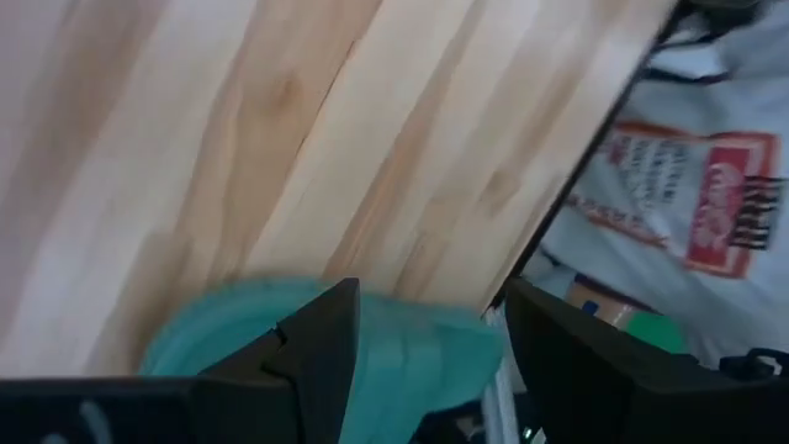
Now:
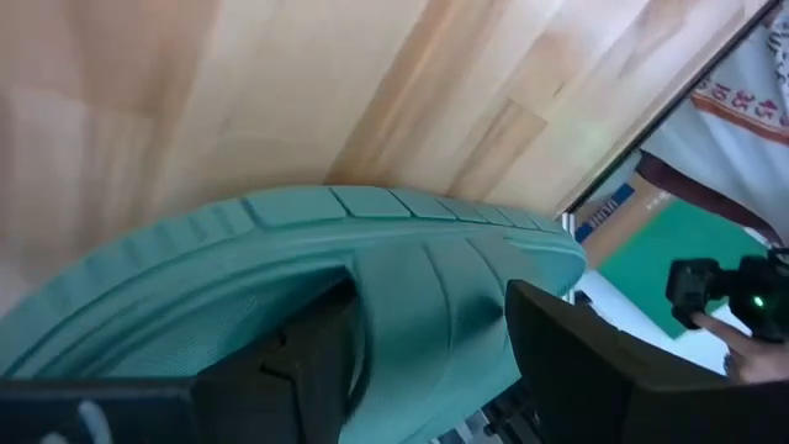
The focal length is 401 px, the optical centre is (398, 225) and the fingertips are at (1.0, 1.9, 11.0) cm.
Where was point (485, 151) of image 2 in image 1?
[414, 261]
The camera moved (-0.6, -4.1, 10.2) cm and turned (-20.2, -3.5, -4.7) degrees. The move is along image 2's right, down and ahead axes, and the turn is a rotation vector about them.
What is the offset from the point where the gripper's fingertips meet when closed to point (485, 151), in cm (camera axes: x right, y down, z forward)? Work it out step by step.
Same point in image 1: (414, 261)
Lens distortion: small
Corrected for the turn = (414, 261) rotated by (20.2, 3.5, 4.7) degrees = (443, 119)
Shift in x = 443 - 485 = -42 px
Pixels from centre = 443 - 398 = 45 px
Depth = (focal length × move right - pixels from centre × move ahead) / shift = (401 × (-0.6) - 45 × 10.2) / (-42) = (-240.6 - 459) / (-42) = -699.6 / (-42) = 16.7 cm
Right of the camera = (x - centre x) × depth / focal length = (485 - 398) × 16.7 / 401 = 3.6 cm
Down from the camera = (y - centre y) × depth / focal length = (151 - 225) × 16.7 / 401 = -3.1 cm
From the fingertips = (right, down, depth) - fingertips = (3.6, -3.1, 16.7) - (1.0, 1.9, 11.0) = (2.6, -5.0, 5.7) cm
Would the fingertips close on that exact spot? no
